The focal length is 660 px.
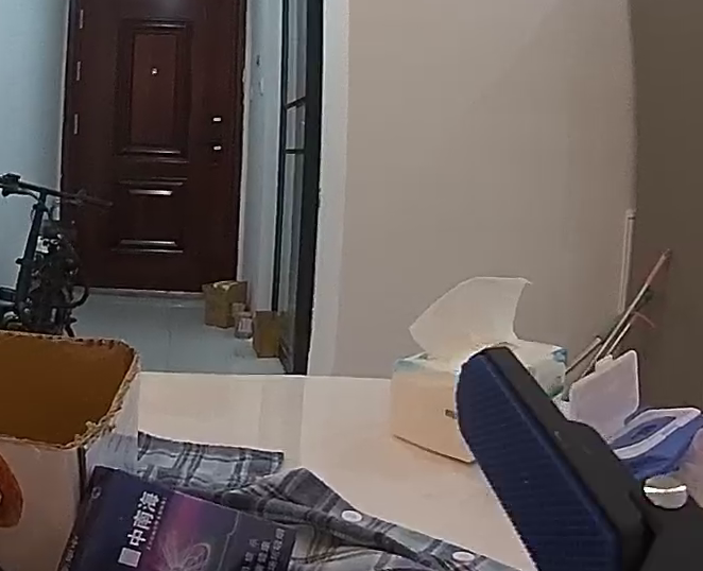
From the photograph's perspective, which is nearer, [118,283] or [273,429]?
[273,429]

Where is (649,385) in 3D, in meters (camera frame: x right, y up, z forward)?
(0.912, -0.331, 1.823)

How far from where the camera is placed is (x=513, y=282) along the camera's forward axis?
21.85 inches

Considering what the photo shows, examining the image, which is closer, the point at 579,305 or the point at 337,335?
the point at 337,335

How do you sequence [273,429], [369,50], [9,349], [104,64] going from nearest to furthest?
1. [9,349]
2. [273,429]
3. [369,50]
4. [104,64]

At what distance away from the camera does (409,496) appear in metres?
0.428

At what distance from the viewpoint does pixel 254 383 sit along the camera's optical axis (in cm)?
62.4

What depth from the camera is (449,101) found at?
1.710m

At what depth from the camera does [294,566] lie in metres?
0.295

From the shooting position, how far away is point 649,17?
1.729 metres

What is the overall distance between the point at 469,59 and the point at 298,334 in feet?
4.966

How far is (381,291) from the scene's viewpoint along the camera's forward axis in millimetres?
1755

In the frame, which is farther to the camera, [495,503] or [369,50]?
[369,50]

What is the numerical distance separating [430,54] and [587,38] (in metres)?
0.537

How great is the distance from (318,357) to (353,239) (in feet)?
1.446

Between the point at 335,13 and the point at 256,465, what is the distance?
1.557 meters

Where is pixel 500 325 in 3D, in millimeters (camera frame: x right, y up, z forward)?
(129, -37, 555)

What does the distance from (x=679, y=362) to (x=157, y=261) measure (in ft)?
10.970

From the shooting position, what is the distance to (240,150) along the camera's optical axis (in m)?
4.175

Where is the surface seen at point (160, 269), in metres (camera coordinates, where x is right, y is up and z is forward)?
(-1.249, 0.098, 4.182)

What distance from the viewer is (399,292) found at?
176.8cm

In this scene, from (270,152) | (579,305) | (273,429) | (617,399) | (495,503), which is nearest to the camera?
(495,503)

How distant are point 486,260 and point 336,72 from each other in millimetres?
669
